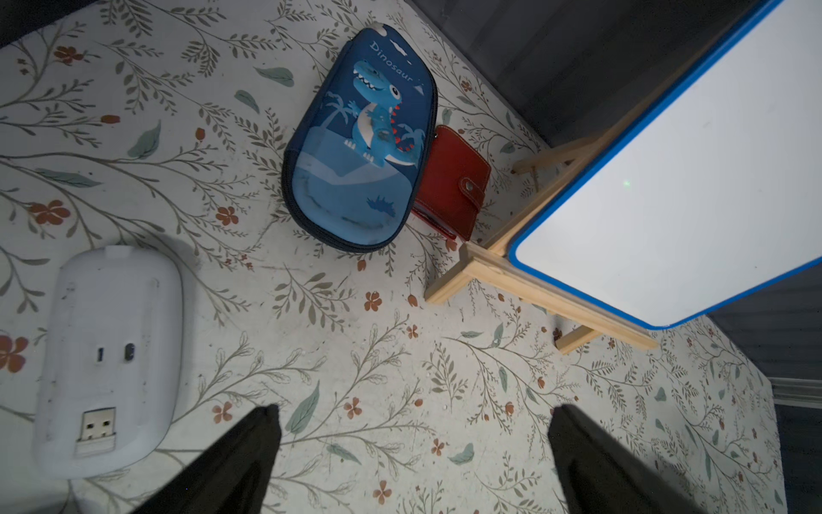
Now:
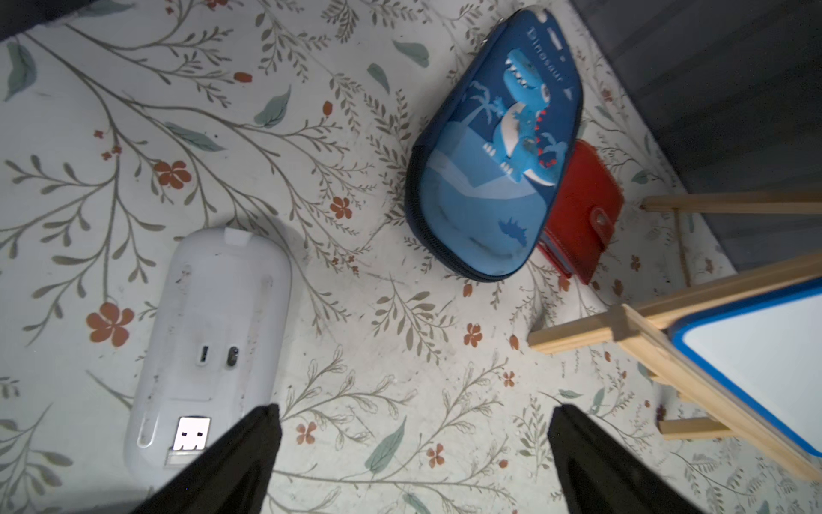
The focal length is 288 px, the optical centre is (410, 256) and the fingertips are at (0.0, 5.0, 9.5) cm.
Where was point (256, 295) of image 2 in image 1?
[144, 296]
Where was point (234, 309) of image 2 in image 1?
[123, 311]
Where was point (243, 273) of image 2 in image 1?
[128, 279]
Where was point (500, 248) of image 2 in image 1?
[371, 221]
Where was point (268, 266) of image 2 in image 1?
[153, 270]
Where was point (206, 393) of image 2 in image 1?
[108, 387]
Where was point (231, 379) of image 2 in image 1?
[131, 371]
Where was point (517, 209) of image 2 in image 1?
[383, 188]
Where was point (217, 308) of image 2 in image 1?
[106, 313]
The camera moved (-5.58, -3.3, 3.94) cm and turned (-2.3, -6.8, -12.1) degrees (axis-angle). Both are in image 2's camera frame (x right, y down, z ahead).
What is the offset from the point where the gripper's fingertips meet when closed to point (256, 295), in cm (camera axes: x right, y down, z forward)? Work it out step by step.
Match in image 1: (144, 296)
Lens distortion: small
Without the rotation = (144, 296) rotated by (2.3, 6.8, 12.1) degrees = (200, 233)
Shift in y = 233 - 295 = -62 px
Pixels from centre = 233 - 256 = -23 px
Depth = (focal length * move down - pixels from centre * move ahead) / shift = (288 * (-3.3) - (-23) * 3.94) / (-62) = (-950.4 - (-90.62)) / (-62) = -859.78 / (-62) = 13.9 cm
Right of the camera = (x - centre x) * depth / focal length = (256 - 410) * 13.9 / 288 = -7.4 cm
Down from the camera = (y - centre y) * depth / focal length = (295 - 256) * 13.9 / 288 = 1.9 cm
From the fingertips = (right, down, depth) - fingertips = (-7.4, 1.9, 13.9) - (0.0, 5.0, 9.5) = (-7.4, -3.1, 4.4) cm
Between the fingers? no
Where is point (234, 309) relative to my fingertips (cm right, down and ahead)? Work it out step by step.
Match in image 1: (123, 311)
Lens distortion: small
Without the rotation = (123, 311) rotated by (2.3, 6.8, 12.1) degrees = (181, 243)
Shift in y = 243 - 309 = -66 px
Pixels from centre = 243 - 256 = -13 px
Depth = (focal length * move down - pixels from centre * move ahead) / shift = (288 * (-3.3) - (-13) * 3.94) / (-66) = (-950.4 - (-51.22)) / (-66) = -899.18 / (-66) = 13.6 cm
Right of the camera ≈ -8.3 cm
Down from the camera ≈ 2.3 cm
From the fingertips = (right, down, depth) - fingertips = (-8.3, 2.3, 13.6) - (0.0, 5.0, 9.5) = (-8.3, -2.7, 4.1) cm
Between the fingers? no
